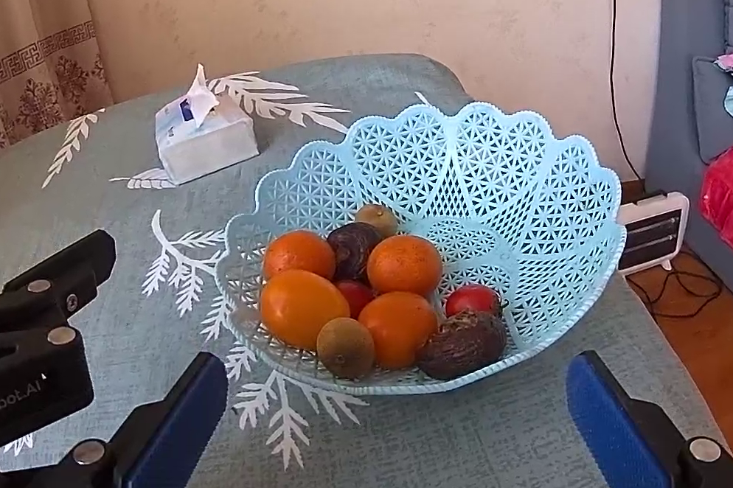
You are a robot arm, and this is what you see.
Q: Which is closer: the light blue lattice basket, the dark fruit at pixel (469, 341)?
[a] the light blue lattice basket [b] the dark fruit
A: [b] the dark fruit
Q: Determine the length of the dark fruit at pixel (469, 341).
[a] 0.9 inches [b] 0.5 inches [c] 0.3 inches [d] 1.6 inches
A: [d] 1.6 inches
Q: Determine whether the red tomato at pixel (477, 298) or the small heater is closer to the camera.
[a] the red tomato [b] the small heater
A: [a] the red tomato
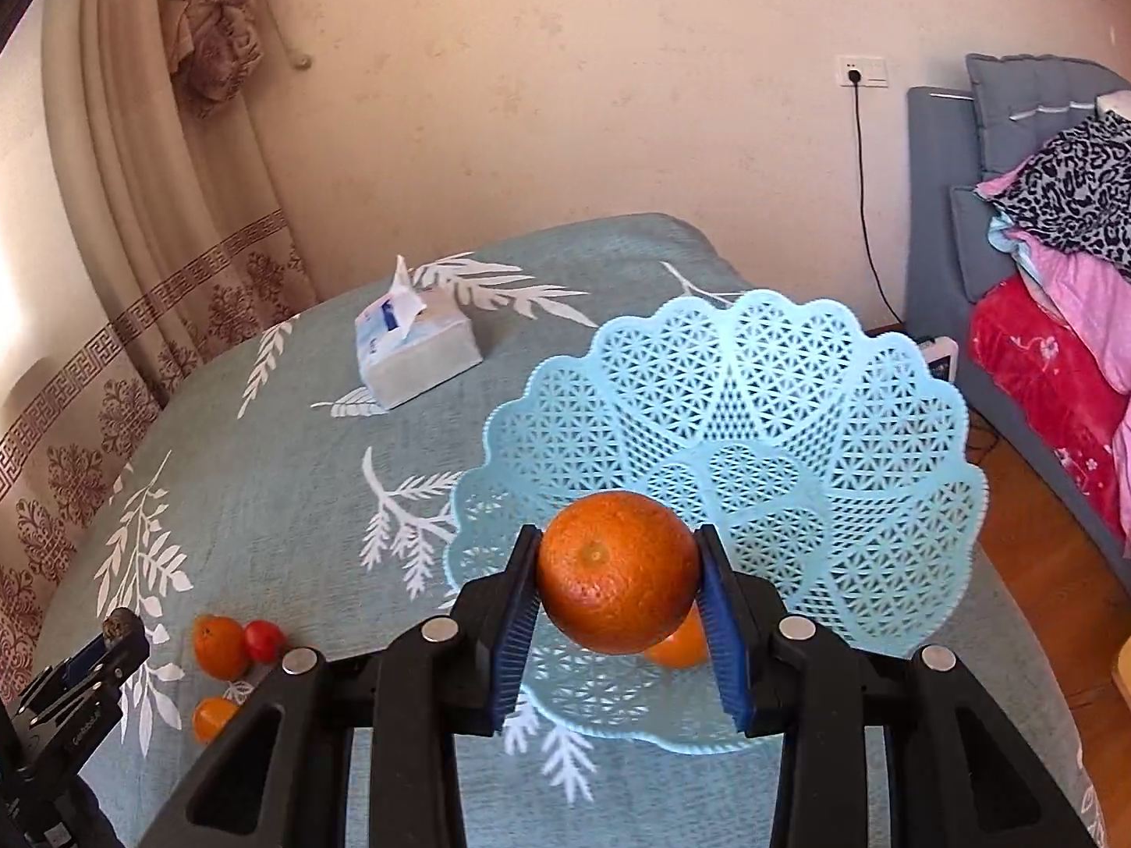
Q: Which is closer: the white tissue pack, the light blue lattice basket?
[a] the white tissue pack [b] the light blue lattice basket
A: [b] the light blue lattice basket
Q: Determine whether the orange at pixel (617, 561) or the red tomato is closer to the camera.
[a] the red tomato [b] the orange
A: [b] the orange
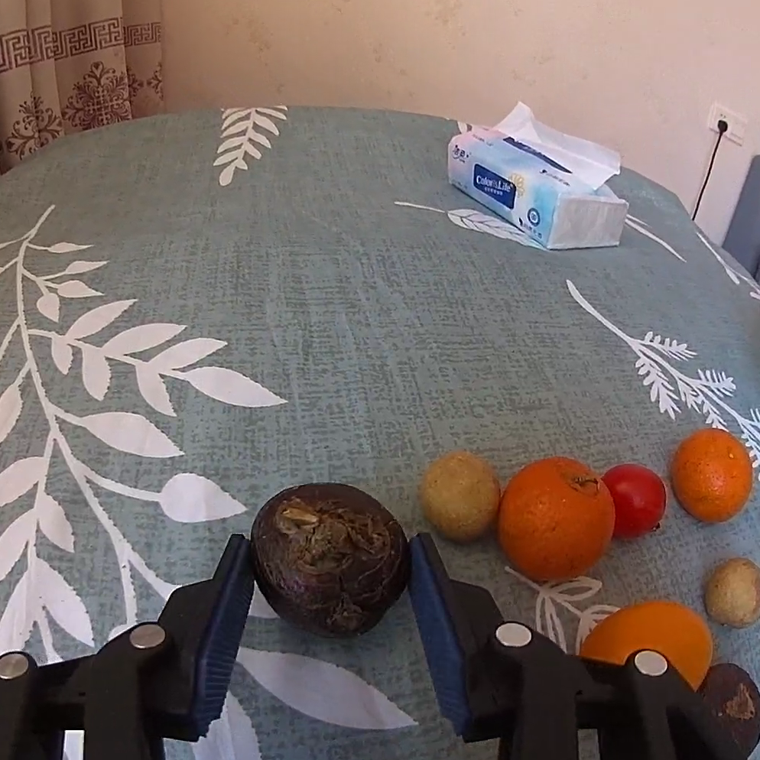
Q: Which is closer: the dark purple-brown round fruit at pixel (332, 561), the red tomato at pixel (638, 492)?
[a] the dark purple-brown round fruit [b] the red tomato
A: [a] the dark purple-brown round fruit
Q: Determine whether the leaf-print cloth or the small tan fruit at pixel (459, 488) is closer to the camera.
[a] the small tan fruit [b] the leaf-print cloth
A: [a] the small tan fruit
